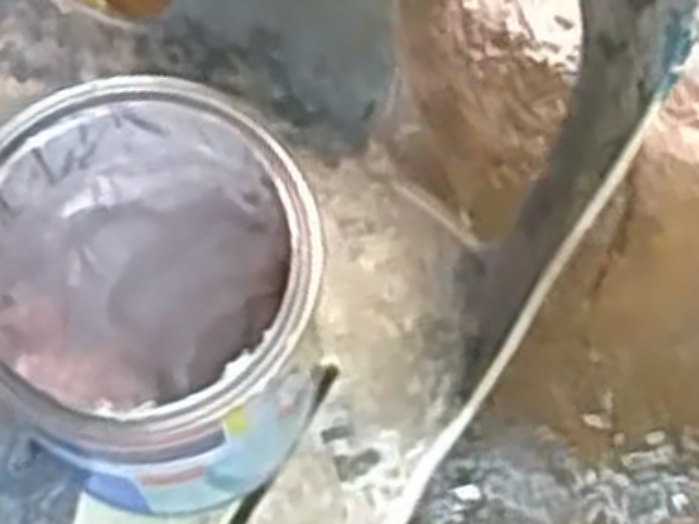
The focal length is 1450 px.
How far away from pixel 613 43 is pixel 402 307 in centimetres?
25.9

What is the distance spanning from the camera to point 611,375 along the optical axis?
1.220 m

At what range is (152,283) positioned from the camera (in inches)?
31.34

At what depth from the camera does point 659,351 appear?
1223 mm

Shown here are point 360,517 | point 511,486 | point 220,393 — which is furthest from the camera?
point 511,486

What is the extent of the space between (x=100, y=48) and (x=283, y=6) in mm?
116

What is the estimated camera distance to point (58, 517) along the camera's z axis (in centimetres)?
78.8

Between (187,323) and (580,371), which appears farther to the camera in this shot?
(580,371)

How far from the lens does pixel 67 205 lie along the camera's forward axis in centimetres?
74.7

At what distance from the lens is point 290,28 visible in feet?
2.705

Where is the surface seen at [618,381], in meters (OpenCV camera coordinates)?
(0.223, 0.099, 1.219)

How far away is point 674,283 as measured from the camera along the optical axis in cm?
123.6

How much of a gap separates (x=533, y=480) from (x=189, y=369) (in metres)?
0.494

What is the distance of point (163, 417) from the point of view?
23.65 inches

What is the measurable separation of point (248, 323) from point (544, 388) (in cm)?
48.8

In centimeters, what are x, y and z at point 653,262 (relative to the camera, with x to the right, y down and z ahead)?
(25.7, 0.1, 124.1)

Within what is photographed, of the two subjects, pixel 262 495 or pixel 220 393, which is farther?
pixel 262 495

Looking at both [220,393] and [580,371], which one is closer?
[220,393]

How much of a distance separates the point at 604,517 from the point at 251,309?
519 mm

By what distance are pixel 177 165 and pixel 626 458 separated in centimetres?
59.2

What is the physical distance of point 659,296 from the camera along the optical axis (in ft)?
4.044

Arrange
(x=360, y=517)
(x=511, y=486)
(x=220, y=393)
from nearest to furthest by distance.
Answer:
(x=220, y=393) → (x=360, y=517) → (x=511, y=486)

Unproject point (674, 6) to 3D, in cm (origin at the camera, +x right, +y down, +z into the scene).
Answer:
(12.1, -9.5, 54.4)
